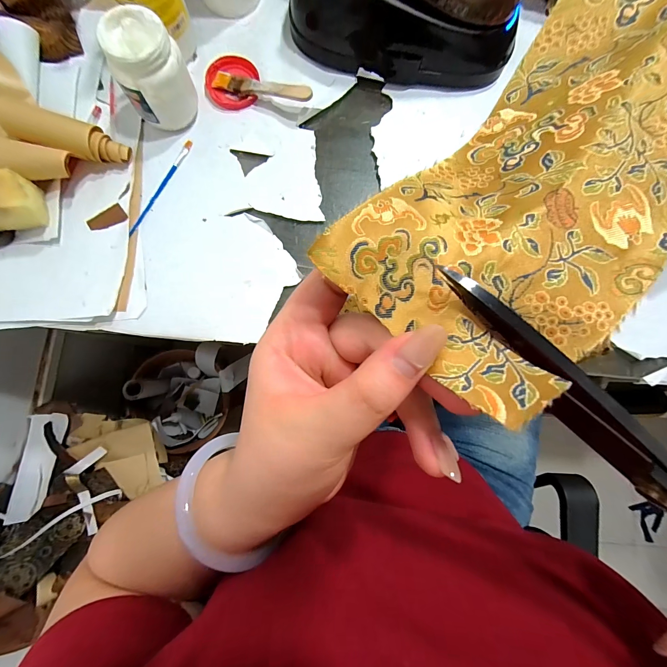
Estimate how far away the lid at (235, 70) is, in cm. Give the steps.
Opposite edges: (231, 54), (231, 111)
Physical size parallel to the image plane ~ 7.5 cm
Size in pixels = 111 - 54 = 57 px
Focal length ~ 310 px
Depth = focal length * physical size / size in pixels = 310 * 7.5 / 57 = 40.8 cm
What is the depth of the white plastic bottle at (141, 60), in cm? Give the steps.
Opposite edges: (118, 4), (180, 130)
Physical size parallel to the image plane ~ 16.2 cm
Size in pixels = sqrt((180 - 118)**2 + (130 - 4)**2) = 140 px
Depth = focal length * physical size / size in pixels = 310 * 16.2 / 140 = 35.9 cm
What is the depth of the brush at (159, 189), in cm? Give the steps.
Opposite edges: (191, 141), (131, 236)
Physical size parallel to the image plane ~ 14.2 cm
Size in pixels = sqrt((191 - 131)**2 + (236 - 141)**2) = 112 px
Depth = focal length * physical size / size in pixels = 310 * 14.2 / 112 = 39.3 cm
